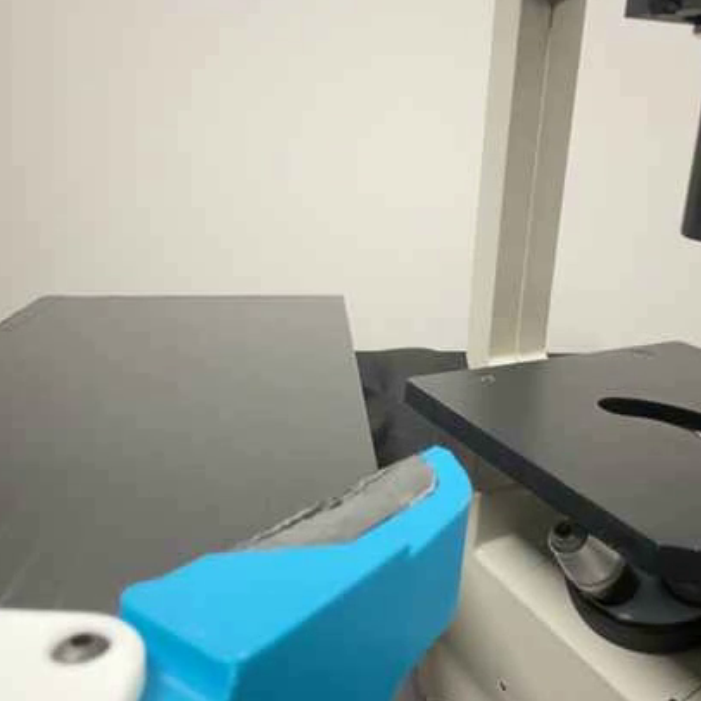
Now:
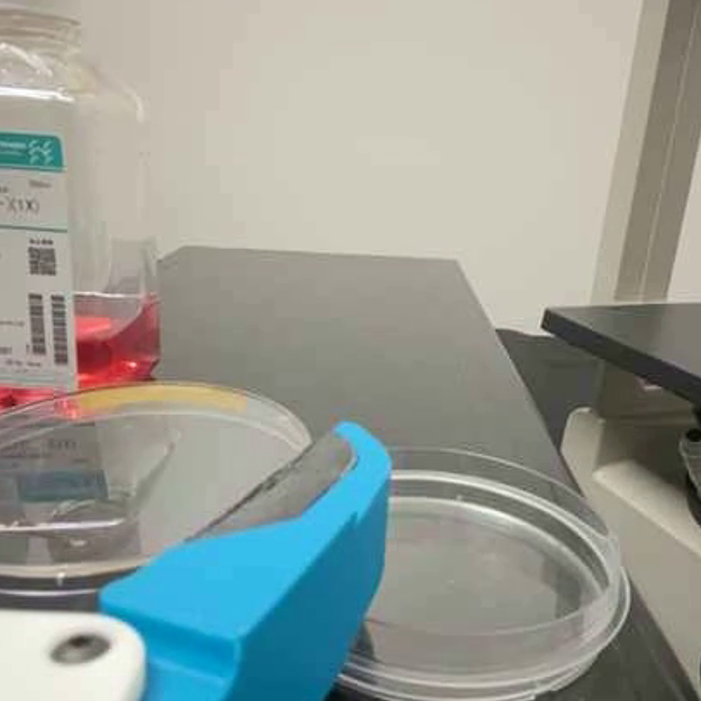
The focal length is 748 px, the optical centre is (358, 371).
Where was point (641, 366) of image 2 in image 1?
[499, 457]
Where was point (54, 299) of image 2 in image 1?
out of view
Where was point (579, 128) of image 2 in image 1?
[473, 138]
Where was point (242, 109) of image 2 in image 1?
[117, 130]
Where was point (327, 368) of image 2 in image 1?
[152, 473]
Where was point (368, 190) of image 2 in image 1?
[261, 210]
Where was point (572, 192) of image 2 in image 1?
[471, 203]
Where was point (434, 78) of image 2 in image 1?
[320, 91]
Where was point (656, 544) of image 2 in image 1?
[538, 638]
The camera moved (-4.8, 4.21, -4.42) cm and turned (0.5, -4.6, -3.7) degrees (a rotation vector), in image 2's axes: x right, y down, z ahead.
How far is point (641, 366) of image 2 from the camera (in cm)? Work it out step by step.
Same point in image 1: (499, 457)
Lens distortion: small
Corrected for the turn = (499, 457) rotated by (-0.5, 4.6, 3.7) degrees = (556, 476)
Disparity in y = 476 - 366 = 110 px
Pixels from centre = 476 - 371 = 105 px
Depth = (focal length × move down - pixels from centre × move ahead) / disparity = (748 × 4.21 - 105 × (-4.42)) / 110 = (3149.08 - (-464.1)) / 110 = 3613.18 / 110 = 32.8 cm
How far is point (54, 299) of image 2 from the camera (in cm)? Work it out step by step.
Same point in image 1: out of view, so can't triangulate
Depth ≈ 27.2 cm
